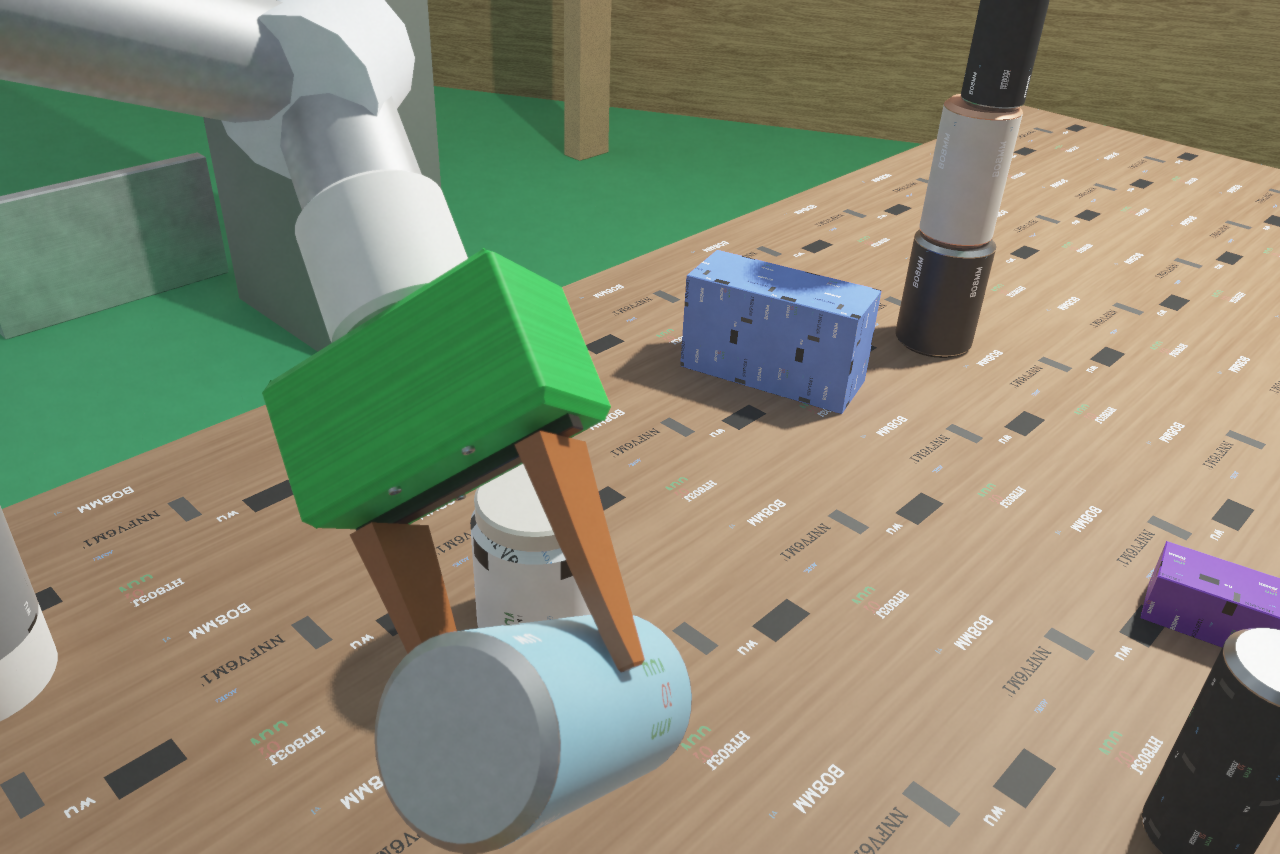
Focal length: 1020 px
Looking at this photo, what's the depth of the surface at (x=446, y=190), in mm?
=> 3087 millimetres
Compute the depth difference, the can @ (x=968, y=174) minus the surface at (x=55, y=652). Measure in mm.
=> 260 millimetres
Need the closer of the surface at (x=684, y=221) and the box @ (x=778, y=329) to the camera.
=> the box @ (x=778, y=329)
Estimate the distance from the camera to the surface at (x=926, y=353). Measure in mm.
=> 976 millimetres
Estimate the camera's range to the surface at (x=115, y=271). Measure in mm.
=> 2359 millimetres
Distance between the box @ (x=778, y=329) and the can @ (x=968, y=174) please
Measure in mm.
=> 213 millimetres
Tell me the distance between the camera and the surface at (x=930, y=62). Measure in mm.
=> 3481 millimetres
